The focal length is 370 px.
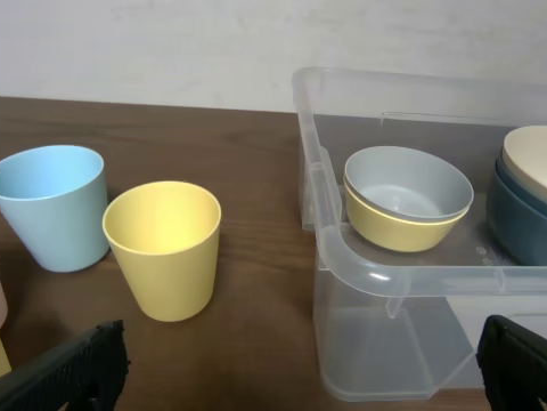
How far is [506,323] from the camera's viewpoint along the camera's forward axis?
0.082 metres

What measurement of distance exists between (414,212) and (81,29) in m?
0.533

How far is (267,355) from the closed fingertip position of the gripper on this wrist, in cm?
18.4

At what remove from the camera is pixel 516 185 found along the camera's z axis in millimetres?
310

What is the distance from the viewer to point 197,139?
52.7 centimetres

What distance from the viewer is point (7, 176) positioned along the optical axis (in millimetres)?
294

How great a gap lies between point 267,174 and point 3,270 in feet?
0.905

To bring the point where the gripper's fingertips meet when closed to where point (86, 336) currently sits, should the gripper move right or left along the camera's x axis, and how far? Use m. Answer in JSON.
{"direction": "left", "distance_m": 0.046}

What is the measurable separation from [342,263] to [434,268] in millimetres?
40

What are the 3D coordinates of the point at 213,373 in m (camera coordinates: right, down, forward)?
(-0.040, 0.114, 0.253)

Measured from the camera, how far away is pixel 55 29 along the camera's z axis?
0.556 metres

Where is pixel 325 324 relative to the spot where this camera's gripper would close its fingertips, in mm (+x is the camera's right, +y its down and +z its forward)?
(25, 35, 117)

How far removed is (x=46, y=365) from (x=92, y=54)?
0.611m

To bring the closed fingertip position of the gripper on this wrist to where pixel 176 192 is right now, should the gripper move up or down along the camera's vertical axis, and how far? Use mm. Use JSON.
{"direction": "up", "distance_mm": 44}

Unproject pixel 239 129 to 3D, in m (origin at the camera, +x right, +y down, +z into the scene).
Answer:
(-0.049, -0.113, 0.556)

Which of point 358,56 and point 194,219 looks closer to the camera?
point 194,219

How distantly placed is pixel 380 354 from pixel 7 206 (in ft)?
0.875

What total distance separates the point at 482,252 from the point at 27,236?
0.398 meters

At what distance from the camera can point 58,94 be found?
0.614 meters

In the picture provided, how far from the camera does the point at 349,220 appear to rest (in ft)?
1.251

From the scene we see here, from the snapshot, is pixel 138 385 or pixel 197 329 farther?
pixel 197 329

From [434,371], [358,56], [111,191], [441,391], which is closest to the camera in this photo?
[434,371]

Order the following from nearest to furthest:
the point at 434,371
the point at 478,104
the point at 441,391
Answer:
1. the point at 434,371
2. the point at 441,391
3. the point at 478,104

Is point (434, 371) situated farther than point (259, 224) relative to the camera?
No

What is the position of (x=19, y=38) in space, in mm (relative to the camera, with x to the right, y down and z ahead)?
(-374, -247, 566)

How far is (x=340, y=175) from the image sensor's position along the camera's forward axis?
42.1 centimetres

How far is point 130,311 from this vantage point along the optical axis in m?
0.292
